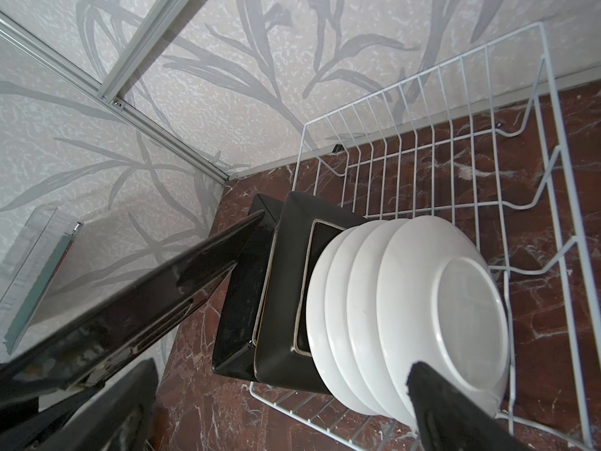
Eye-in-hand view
Operator: Could you estimate how far point (101, 40) is from the camera in meters? Digits only.
Robot: 0.490
Operator: Check: point (25, 78) nearer than 0.21 m to camera?
Robot: no
Operator: which one closer to camera, point (553, 382) or point (470, 71)?
Robot: point (553, 382)
Operator: Which of these is closer to the viewer: point (452, 277) or point (87, 421)?
Robot: point (87, 421)
